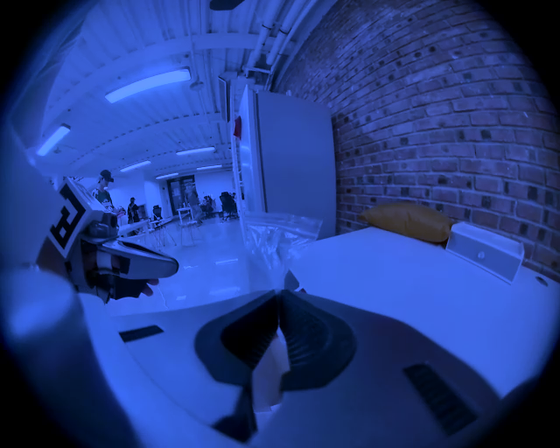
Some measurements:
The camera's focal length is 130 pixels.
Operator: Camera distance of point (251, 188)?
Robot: 67.9 cm
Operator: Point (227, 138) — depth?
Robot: 350.6 cm
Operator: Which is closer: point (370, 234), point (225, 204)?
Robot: point (370, 234)
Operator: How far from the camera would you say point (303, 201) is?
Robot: 75.3 cm
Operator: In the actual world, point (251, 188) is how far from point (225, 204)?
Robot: 354.9 cm
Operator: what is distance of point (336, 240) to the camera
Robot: 46.2 cm
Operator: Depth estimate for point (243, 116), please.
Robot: 61.2 cm
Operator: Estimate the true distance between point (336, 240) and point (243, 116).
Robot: 80.8 cm
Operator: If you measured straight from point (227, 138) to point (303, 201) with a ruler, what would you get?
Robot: 418.0 cm
